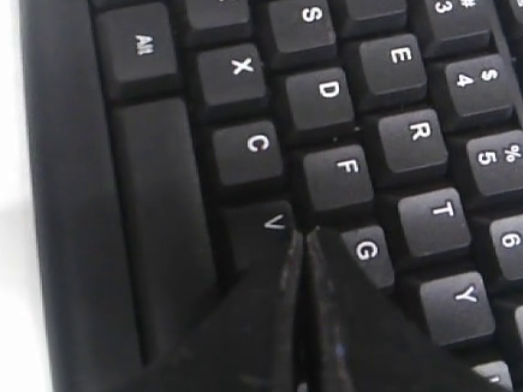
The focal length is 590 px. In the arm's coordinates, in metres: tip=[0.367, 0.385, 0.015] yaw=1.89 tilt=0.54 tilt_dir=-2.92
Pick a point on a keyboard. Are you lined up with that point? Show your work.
Keyboard: at (393, 64)
Where the gripper would land: (299, 299)
Error right in the image: about 0.021 m
Error up in the image: about 0.055 m
Image right, in the arm's axes = (cos(yaw), sin(yaw)) = (cos(1.89), sin(1.89)) = (-0.314, 0.949)
Image up, in the arm's axes = (-sin(yaw), cos(yaw)) = (-0.949, -0.314)
Move = error right * image right + error up * image up = 0.021 * (-0.314, 0.949) + 0.055 * (-0.949, -0.314) = (-0.059, 0.003) m
Goal = tip + move = (0.367, 0.385) + (-0.059, 0.003) = (0.308, 0.388) m
Length of the move = sqrt((-0.059)^2 + 0.003^2) = 0.059 m
Lined up (within 0.02 m)? 0.059 >= 0.02, so no
